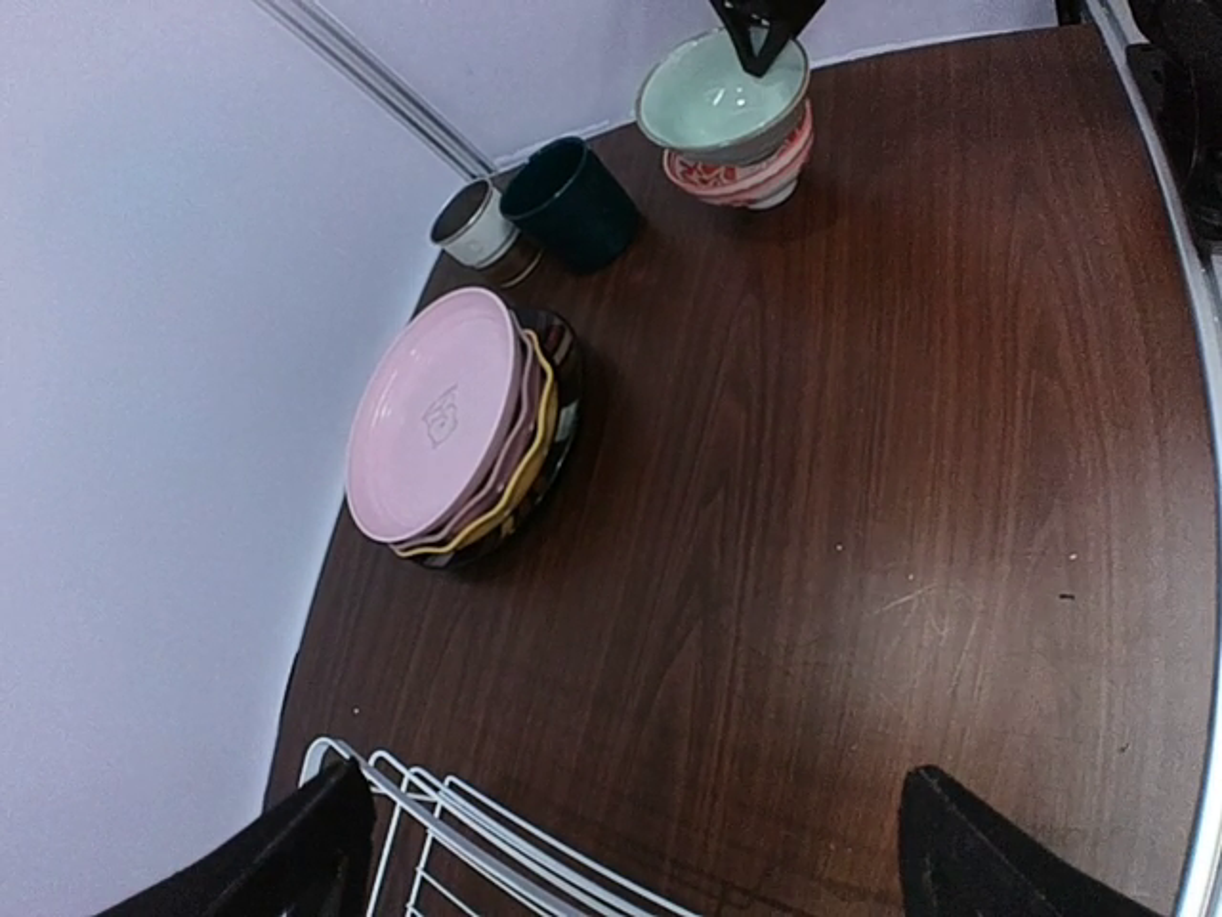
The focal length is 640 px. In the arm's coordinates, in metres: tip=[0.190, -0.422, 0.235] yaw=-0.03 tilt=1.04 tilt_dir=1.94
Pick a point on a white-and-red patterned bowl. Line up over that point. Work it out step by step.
White-and-red patterned bowl: at (749, 176)
Spot straight below the gripper: (897, 786)
Error right in the picture: about -0.013 m
Error up in the picture: about 0.352 m
Picture right, in the arm's axes = (cos(yaw), sin(yaw)) = (cos(-0.03), sin(-0.03)) = (1.000, -0.030)
Picture up, in the arm's axes = (-sin(yaw), cos(yaw)) = (0.030, 1.000)
Move = error right * picture right + error up * picture up = -0.013 * (1.000, -0.030) + 0.352 * (0.030, 1.000) = (-0.002, 0.352) m
Goal = tip + move = (0.190, -0.422) + (-0.002, 0.352) = (0.188, -0.070) m
Length of the move = sqrt((-0.002)^2 + 0.352^2) = 0.352 m
Lined up before moving (within 0.02 m)? 0.352 >= 0.02, so no
